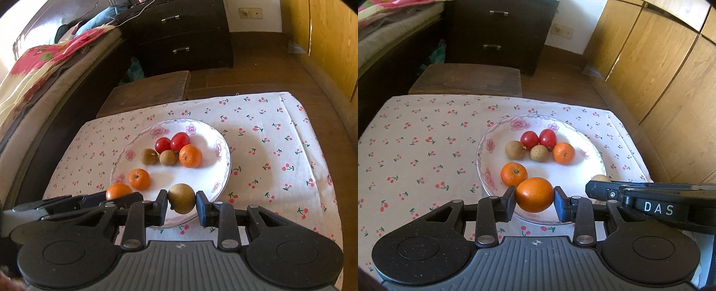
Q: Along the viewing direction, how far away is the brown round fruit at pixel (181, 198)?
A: I'd say 0.130 meters.
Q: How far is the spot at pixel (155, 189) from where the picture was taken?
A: Depth: 0.249 meters.
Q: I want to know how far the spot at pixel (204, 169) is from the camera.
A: About 0.243 meters from the camera.
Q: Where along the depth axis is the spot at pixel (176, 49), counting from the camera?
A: Its depth is about 0.788 meters.
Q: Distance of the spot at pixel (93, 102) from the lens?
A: 0.566 meters from the camera.
